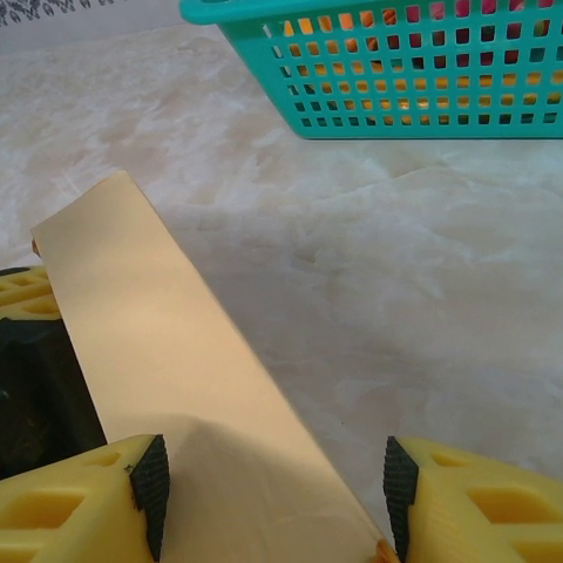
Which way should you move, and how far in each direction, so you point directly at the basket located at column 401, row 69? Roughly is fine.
Right 7 cm, up 7 cm
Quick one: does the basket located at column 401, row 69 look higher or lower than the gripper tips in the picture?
Higher
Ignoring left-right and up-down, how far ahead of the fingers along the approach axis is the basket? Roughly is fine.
19 cm
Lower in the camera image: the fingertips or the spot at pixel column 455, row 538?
The spot at pixel column 455, row 538
